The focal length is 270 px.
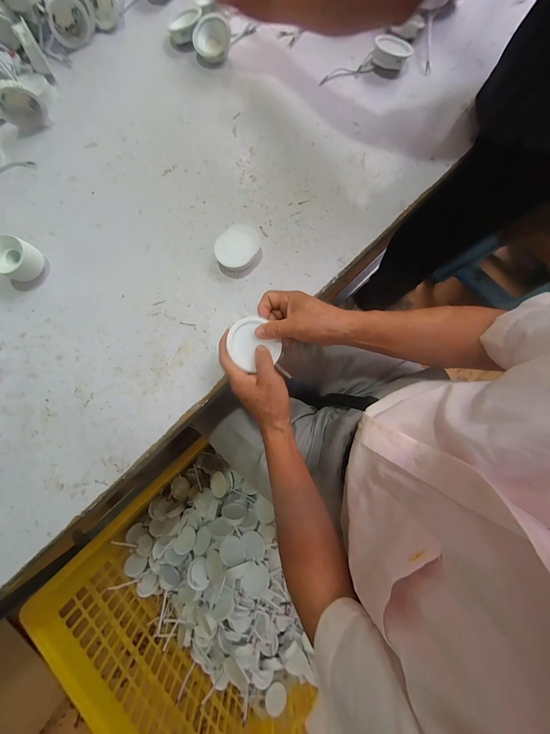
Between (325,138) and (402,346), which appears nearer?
(402,346)

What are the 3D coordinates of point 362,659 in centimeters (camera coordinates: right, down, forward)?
(6.6, 22.2, 23.0)

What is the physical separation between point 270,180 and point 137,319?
1.062 feet

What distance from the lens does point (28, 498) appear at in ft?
1.196

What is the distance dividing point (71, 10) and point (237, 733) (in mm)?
1794

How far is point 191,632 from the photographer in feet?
2.834

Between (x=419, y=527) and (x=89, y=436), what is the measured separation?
1.352 ft

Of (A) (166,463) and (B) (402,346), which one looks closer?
(B) (402,346)

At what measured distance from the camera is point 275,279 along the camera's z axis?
0.413 metres

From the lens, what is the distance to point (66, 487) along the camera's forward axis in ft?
1.216

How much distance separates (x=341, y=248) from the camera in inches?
16.62

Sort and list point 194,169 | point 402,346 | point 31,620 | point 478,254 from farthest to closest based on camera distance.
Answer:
1. point 478,254
2. point 31,620
3. point 194,169
4. point 402,346

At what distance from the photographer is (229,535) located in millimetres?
775

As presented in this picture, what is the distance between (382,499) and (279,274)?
1.075 feet

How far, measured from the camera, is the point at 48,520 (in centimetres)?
36.5

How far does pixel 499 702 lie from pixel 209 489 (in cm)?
85.0

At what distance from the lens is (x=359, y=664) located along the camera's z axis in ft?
0.753

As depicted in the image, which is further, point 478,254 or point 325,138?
point 478,254

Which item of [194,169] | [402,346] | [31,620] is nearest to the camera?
[402,346]

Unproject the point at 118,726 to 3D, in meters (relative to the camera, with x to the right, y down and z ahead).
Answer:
(-0.353, 0.786, 0.644)

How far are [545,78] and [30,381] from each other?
2.661 feet

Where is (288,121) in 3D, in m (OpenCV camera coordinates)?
(0.021, -0.443, 0.443)

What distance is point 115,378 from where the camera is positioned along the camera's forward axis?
38.7 cm
